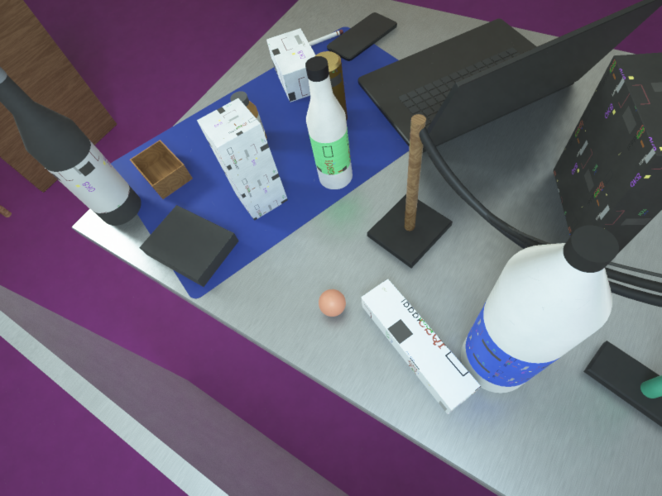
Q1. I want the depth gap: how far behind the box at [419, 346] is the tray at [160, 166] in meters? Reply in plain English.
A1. I'd say 0.265 m.

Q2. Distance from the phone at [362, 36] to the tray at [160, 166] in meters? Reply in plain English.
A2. approx 0.519 m

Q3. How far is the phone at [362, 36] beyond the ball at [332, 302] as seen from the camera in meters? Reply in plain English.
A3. Around 0.335 m deeper.

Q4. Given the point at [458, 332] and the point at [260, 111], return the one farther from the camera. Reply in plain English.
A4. The point at [260, 111].

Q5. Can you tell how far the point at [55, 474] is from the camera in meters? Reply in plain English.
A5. It's roughly 1.259 m from the lens.

